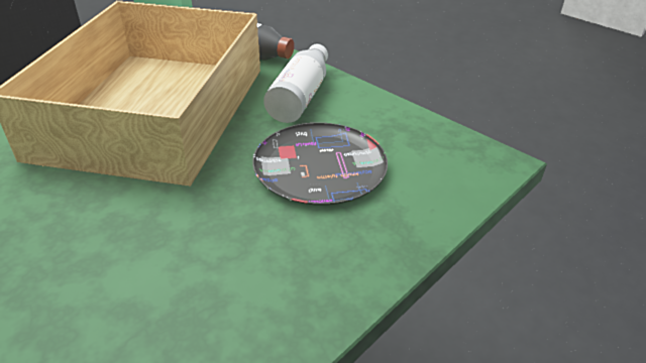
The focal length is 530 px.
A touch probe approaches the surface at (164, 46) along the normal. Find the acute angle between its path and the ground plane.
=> about 0°
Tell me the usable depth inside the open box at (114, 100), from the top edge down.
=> about 0.09 metres
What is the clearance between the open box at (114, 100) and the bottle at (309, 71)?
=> about 0.04 metres
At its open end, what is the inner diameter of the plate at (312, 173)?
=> about 0.15 metres
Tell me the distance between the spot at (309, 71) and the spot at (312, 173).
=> about 0.17 metres
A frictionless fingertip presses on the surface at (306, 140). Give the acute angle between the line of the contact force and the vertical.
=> about 2°
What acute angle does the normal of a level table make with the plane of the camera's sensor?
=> about 39°
